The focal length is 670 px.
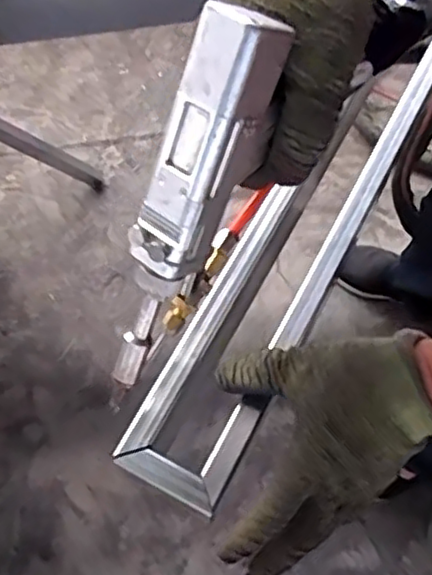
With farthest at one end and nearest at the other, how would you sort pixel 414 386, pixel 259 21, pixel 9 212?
1. pixel 9 212
2. pixel 414 386
3. pixel 259 21

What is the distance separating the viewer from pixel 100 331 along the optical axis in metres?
1.28

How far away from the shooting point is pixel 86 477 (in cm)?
125.6

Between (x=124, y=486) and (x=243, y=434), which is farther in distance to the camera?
(x=124, y=486)

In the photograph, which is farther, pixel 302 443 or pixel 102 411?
pixel 102 411

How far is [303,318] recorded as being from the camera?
506 mm

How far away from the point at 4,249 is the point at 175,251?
3.828 feet

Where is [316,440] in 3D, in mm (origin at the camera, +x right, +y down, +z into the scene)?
(62, 94, 409)

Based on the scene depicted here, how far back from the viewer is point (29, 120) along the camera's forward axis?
1582 millimetres

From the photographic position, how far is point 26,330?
4.446 ft

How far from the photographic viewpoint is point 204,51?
31.3cm

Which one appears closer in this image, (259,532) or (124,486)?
(259,532)

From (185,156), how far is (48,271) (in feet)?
3.71

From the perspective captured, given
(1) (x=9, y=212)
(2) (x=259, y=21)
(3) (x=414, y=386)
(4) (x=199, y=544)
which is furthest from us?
(1) (x=9, y=212)

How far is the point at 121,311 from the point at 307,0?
1035 mm

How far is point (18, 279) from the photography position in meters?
1.41

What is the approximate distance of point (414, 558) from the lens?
121.0 centimetres

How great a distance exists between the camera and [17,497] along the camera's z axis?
1239 millimetres

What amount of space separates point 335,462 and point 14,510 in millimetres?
982

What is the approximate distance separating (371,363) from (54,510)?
98.3cm

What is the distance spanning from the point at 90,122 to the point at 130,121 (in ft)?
0.34

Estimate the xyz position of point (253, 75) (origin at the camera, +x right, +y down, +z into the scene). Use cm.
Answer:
(1.7, -9.8, 31.2)

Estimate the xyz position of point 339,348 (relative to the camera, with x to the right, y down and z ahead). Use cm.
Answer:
(8.0, 3.9, 43.0)
